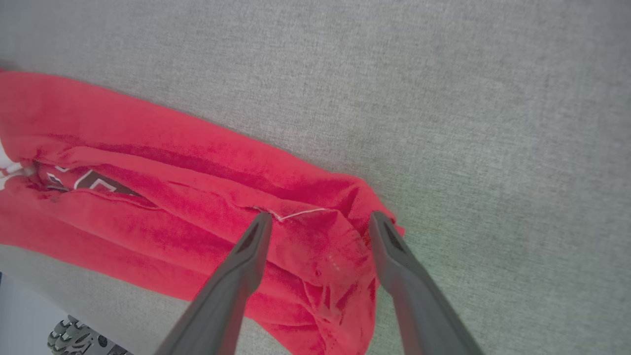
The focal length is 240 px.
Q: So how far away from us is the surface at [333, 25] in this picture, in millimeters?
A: 159 millimeters
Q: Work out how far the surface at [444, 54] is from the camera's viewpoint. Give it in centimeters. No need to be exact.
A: 14 centimeters
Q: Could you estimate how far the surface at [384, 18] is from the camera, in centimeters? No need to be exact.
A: 15 centimeters
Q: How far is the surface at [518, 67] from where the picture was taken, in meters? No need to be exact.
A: 0.14 meters
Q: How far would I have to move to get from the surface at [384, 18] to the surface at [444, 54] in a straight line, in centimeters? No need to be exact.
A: 4 centimeters
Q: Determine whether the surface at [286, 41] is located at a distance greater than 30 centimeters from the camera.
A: No
